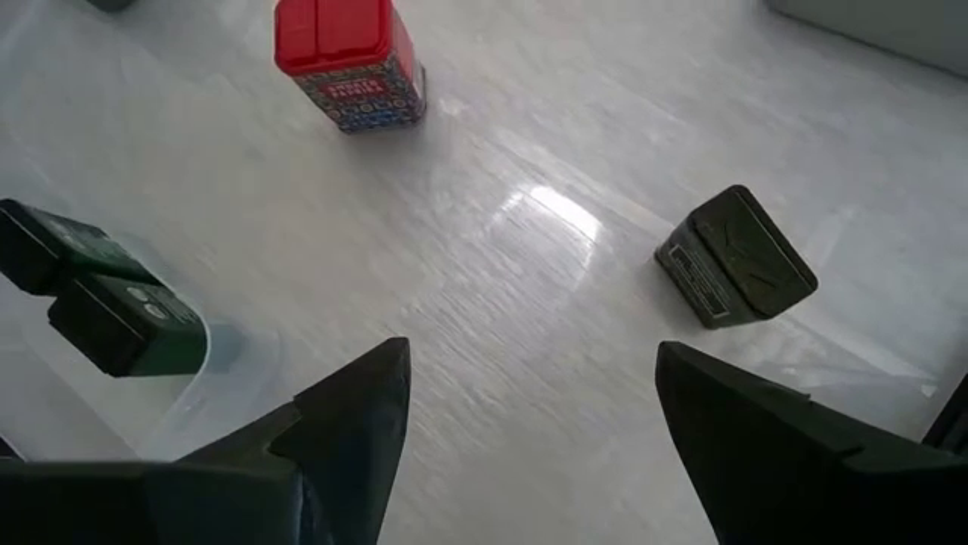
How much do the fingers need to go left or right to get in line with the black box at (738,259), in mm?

97 mm right

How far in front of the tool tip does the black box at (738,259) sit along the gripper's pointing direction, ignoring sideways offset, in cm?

10.7 cm

